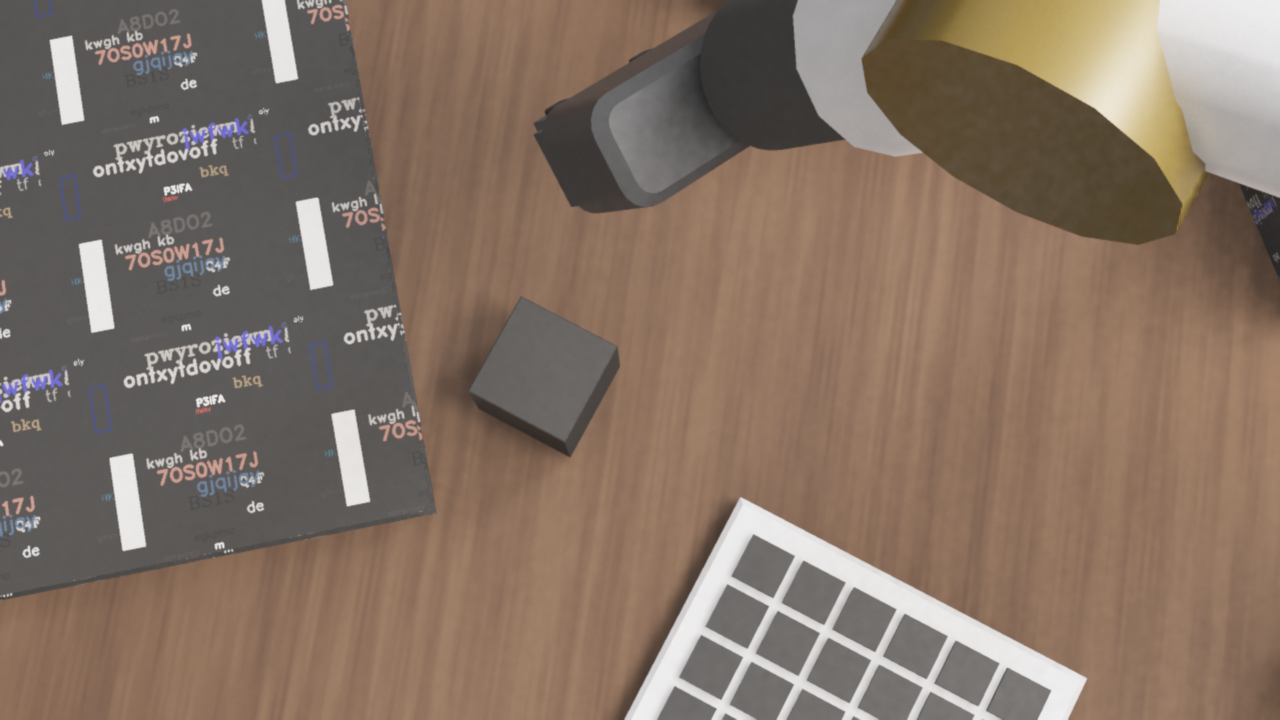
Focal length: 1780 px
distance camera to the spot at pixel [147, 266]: 25 inches
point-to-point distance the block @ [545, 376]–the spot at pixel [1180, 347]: 9 inches
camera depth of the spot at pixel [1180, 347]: 25 inches
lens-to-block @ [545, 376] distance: 23 inches
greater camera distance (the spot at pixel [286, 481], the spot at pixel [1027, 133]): the spot at pixel [286, 481]
